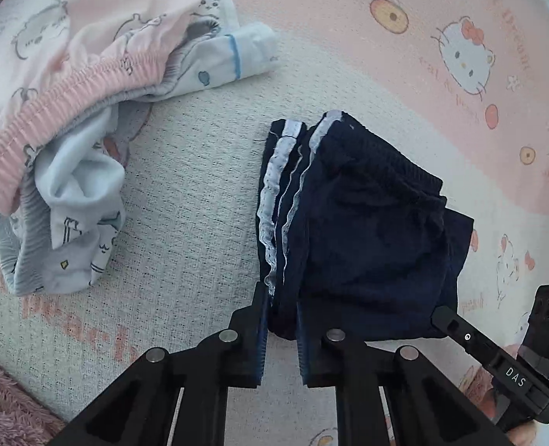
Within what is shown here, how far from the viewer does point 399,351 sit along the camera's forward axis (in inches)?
2.54

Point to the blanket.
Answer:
(192,218)

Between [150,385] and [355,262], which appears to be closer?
[150,385]

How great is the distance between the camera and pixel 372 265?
14.3 centimetres

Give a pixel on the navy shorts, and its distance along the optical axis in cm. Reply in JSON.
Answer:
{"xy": [363, 218], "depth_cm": 14.6}

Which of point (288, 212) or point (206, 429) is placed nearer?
point (206, 429)

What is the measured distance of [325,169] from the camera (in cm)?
13.6

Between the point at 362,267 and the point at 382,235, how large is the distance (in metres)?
0.027

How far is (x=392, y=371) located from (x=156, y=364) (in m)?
0.078

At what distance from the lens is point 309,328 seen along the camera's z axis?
0.275ft

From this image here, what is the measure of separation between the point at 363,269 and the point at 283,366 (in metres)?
0.087

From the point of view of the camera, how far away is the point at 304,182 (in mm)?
130

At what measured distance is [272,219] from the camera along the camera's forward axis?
0.447 ft

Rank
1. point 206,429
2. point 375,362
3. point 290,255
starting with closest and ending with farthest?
point 206,429, point 375,362, point 290,255

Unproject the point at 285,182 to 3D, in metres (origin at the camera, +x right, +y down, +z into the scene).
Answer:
(0.006, -0.024, 0.138)

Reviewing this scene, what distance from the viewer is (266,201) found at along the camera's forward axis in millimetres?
137

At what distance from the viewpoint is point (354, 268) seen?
13.9cm

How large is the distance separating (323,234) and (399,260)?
0.063 metres

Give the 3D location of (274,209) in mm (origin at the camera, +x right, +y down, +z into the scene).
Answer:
(0, -8, 137)
